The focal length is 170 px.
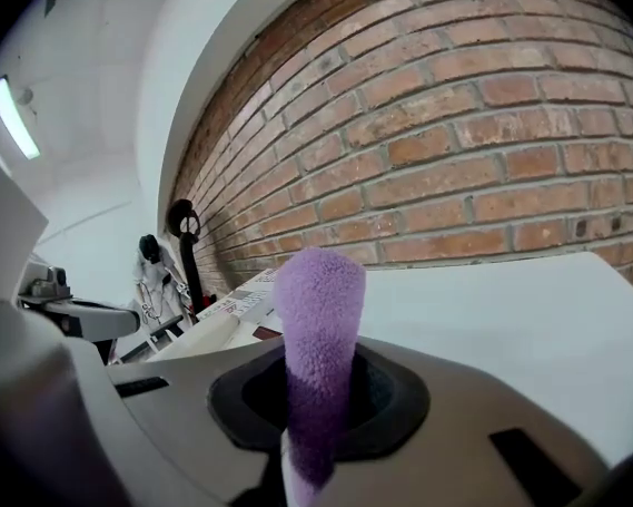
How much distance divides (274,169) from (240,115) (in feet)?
0.769

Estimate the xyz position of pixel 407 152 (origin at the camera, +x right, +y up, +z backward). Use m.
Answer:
(0.153, 0.171, -0.235)

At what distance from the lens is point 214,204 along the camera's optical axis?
0.702 metres

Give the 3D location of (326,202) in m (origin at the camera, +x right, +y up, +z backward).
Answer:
(0.022, 0.116, -0.368)

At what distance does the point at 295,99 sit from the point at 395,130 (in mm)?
242

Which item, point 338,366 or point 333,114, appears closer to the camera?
point 338,366

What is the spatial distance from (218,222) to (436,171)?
33.40 inches

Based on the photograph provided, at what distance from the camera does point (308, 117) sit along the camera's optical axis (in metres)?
0.304

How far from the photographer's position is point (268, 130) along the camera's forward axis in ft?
1.232

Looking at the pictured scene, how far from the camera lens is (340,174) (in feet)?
1.054

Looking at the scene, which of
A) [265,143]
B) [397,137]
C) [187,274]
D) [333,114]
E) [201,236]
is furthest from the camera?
[201,236]

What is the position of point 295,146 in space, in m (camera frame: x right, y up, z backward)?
(-0.051, 0.251, -0.353)

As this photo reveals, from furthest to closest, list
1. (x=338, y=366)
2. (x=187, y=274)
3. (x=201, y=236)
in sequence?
1. (x=201, y=236)
2. (x=187, y=274)
3. (x=338, y=366)

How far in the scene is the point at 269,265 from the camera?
1.992ft

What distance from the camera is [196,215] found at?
705 mm

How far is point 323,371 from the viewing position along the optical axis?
0.063 meters

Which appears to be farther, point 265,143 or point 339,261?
point 265,143

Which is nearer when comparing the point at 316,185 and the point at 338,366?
the point at 338,366

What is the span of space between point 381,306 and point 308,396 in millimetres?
206

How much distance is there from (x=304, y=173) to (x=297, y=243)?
19.3 centimetres

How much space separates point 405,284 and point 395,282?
0.021 meters

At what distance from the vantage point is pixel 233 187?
0.562 metres

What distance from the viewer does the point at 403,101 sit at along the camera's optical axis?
20.1 centimetres
